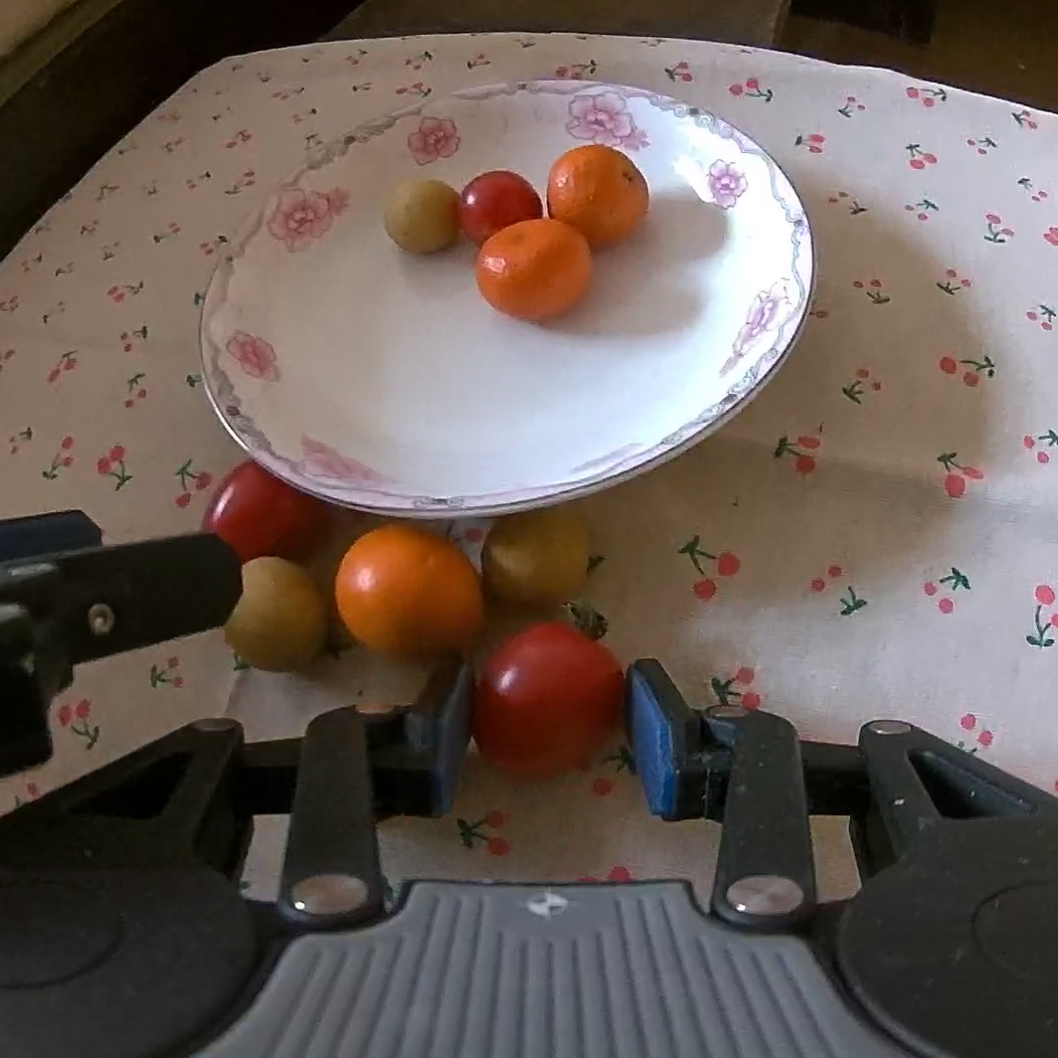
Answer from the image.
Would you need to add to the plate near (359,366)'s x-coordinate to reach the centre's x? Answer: yes
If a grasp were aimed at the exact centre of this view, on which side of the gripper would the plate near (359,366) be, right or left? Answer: left
